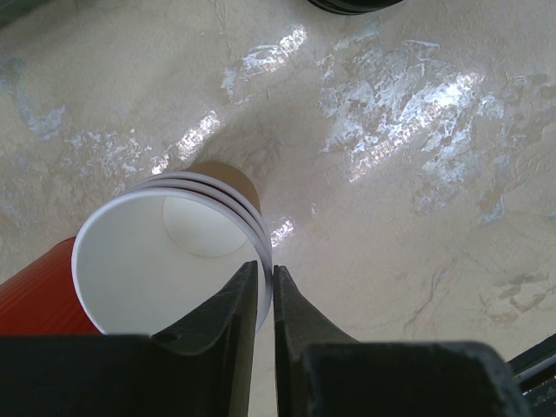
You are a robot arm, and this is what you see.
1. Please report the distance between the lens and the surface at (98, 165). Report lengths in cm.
25.1 centimetres
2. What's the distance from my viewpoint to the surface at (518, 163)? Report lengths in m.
0.250 metres
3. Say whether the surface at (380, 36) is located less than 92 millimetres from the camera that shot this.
Nope
